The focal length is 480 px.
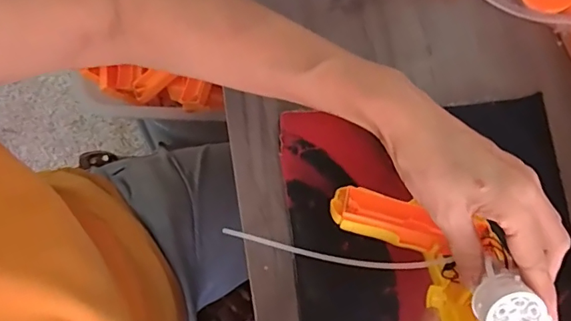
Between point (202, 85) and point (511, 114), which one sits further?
point (202, 85)

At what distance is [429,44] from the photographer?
0.434 m

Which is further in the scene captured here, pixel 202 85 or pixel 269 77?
pixel 202 85

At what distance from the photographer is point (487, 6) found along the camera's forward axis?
17.48 inches

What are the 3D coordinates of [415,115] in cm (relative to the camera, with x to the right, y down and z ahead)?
(7.3, -2.5, 26.9)

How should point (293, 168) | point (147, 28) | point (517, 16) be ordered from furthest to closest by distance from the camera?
point (517, 16) > point (293, 168) > point (147, 28)

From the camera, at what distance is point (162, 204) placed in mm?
501

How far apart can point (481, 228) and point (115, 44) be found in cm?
28.5

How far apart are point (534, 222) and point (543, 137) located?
188mm

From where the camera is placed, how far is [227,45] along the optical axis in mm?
303

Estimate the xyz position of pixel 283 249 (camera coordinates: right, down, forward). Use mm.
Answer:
(-2, 70, 381)

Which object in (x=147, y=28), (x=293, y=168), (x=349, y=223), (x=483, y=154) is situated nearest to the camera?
(x=483, y=154)

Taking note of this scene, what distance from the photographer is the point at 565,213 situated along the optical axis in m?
0.409

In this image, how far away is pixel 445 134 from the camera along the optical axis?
266mm

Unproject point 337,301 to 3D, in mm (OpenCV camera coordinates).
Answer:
(42, 113, 386)

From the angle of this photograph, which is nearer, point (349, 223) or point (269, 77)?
point (269, 77)

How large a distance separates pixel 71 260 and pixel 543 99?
0.397m

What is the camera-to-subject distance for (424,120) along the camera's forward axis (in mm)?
268

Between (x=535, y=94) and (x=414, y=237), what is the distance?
192 millimetres

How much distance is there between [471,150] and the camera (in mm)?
264

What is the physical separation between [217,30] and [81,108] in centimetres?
101.7

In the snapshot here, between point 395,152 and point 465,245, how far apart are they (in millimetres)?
74

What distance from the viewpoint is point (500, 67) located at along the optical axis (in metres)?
0.432
